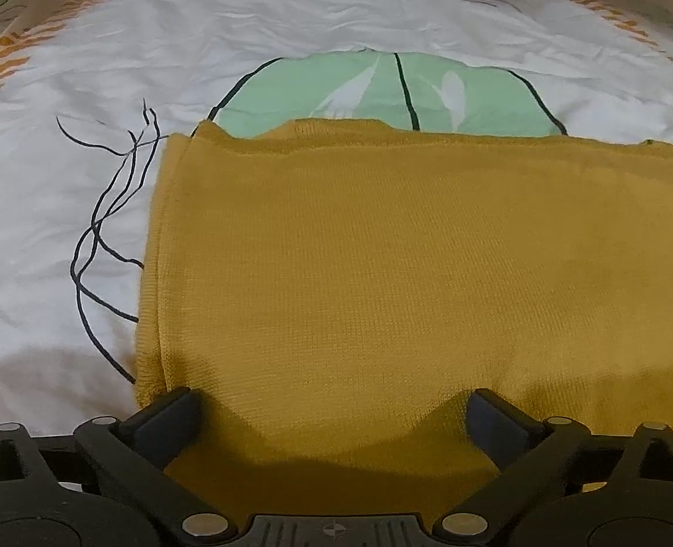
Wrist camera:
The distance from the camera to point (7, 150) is 21.7 centimeters.
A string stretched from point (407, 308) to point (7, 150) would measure 26.4 centimeters.
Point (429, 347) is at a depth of 13.7 centimeters.
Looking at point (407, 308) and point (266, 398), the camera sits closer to point (266, 398).
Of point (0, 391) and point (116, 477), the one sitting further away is point (0, 391).
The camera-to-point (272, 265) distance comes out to 16.0 centimeters.
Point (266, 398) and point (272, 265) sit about 5.3 centimeters from each other.
